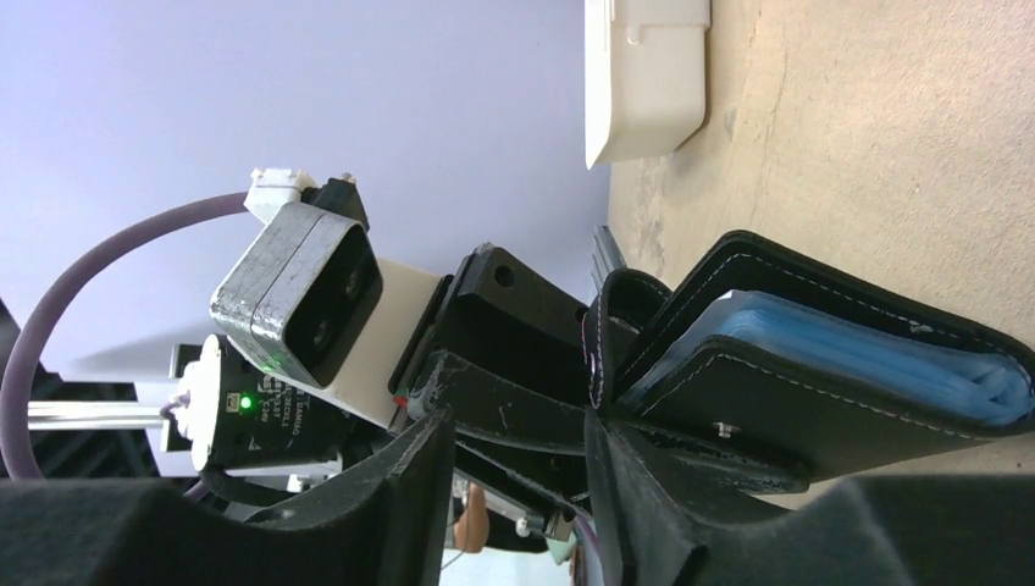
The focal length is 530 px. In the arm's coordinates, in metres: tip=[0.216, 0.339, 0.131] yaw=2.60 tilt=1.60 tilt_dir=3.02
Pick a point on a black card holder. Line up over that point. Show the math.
Black card holder: pixel (742, 393)
Spot straight below the gripper: (642, 398)
Gap right in the picture ~ -0.002 m
Gap up in the picture ~ -0.024 m
Picture right, in the arm's axes = (cos(yaw), sin(yaw)) = (cos(2.60), sin(2.60)) = (-0.857, 0.516)
Picture up, in the arm's axes = (-sin(yaw), cos(yaw)) = (-0.516, -0.857)
Move = gap right * picture right + gap up * picture up = -0.002 * (-0.857, 0.516) + (-0.024) * (-0.516, -0.857) = (0.014, 0.020) m
New position = tip + move = (0.216, 0.339) + (0.014, 0.020) = (0.230, 0.359) m
Length of the move = sqrt(0.014**2 + 0.020**2) = 0.024 m
Lined up before the move (within 0.02 m)? 0.024 >= 0.02, so no
